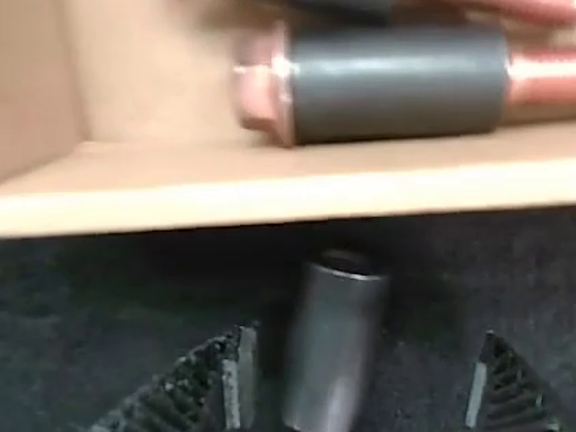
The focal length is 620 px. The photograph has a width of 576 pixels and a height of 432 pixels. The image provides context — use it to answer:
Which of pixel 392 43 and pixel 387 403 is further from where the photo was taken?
pixel 387 403

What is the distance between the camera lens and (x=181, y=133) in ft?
0.453

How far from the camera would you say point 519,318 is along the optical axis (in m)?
0.137

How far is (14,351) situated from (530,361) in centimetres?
12.4

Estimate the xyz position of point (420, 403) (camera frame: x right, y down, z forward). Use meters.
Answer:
(0.031, 0.044, 0.145)

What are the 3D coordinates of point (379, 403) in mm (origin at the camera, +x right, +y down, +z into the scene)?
(22, 45, 146)

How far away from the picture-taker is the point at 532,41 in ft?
0.416

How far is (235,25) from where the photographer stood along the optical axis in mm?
132

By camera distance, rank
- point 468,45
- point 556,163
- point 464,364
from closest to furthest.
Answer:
point 556,163 < point 468,45 < point 464,364

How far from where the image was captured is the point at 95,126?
14.0 cm

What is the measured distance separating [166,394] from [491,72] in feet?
0.264

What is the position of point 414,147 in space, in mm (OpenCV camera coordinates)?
(22, -12, 110)

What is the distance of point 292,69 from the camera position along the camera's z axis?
4.41 inches

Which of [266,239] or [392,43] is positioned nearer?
[392,43]

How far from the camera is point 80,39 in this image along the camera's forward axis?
13.6 cm

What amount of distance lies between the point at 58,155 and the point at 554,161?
92 mm

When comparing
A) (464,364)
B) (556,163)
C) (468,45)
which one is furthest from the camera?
(464,364)

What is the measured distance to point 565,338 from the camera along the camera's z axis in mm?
136

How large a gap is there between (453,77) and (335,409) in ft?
0.238

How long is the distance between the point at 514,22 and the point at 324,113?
44mm

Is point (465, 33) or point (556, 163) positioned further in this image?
point (465, 33)

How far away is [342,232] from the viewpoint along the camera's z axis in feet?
0.456

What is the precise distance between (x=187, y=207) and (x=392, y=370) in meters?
0.074
